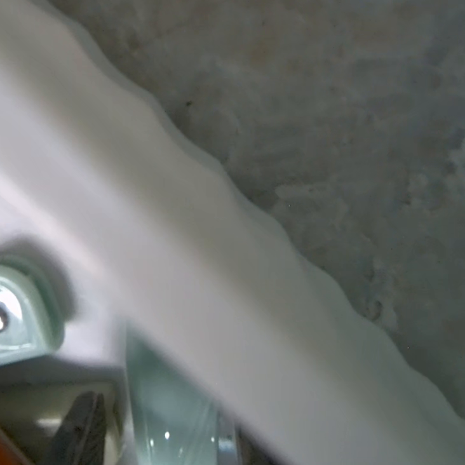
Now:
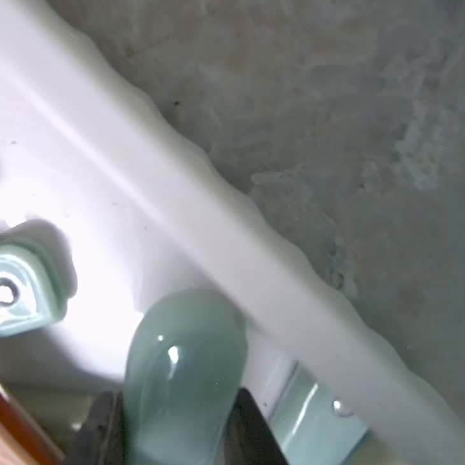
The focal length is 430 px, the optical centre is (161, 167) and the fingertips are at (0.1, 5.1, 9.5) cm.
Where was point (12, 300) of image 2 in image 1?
[2, 327]
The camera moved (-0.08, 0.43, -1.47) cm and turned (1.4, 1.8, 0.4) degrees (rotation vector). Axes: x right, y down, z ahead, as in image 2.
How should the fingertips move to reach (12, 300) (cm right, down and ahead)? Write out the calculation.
In image 1: (2, 327)
Lens distortion: small
Corrected for the turn = (2, 327) rotated by (-1.4, -1.8, -0.4) degrees = (-14, 342)
Disparity in y = 342 - 300 = 42 px
Pixels from centre = 342 - 167 = 175 px
Depth = (focal length * move down - pixels from centre * move ahead) / disparity = (430 * 0.43 - 175 * (-1.47)) / 42 = (184.9 - (-257.25)) / 42 = 442.15 / 42 = 10.5 cm
Right of the camera ~ -3.7 cm
Down from the camera ~ 3.0 cm
Offset = (right, down, depth) - fingertips = (-3.7, 3.0, 10.5) - (0.1, 5.1, 9.5) = (-3.8, -2.1, 1.0) cm
Is that point where the fingertips would close? no
